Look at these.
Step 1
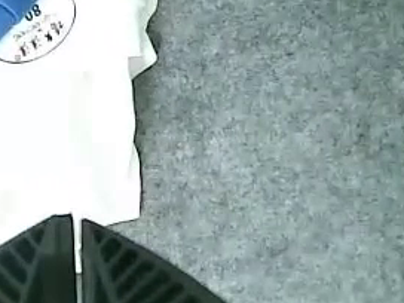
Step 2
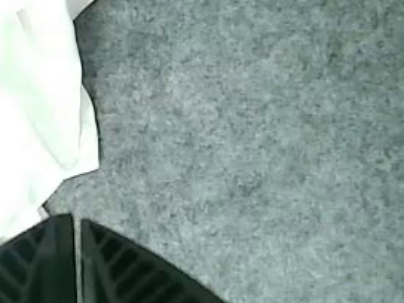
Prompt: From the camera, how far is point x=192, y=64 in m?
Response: about 0.220 m

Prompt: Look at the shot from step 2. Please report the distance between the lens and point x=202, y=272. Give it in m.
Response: about 0.248 m

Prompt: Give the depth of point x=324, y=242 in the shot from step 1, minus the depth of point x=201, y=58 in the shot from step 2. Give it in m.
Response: 0.041 m

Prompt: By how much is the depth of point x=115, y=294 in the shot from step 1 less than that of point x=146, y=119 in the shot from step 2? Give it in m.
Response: 0.114 m

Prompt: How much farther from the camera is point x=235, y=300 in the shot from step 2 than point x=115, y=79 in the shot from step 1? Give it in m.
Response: 0.035 m

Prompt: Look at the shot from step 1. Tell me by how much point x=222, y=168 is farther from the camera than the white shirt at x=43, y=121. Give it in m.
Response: about 0.035 m

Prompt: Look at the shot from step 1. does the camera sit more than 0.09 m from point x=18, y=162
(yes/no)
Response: yes

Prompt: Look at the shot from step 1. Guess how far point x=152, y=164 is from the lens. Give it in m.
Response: about 0.251 m

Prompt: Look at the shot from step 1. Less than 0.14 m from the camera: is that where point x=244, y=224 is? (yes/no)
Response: no

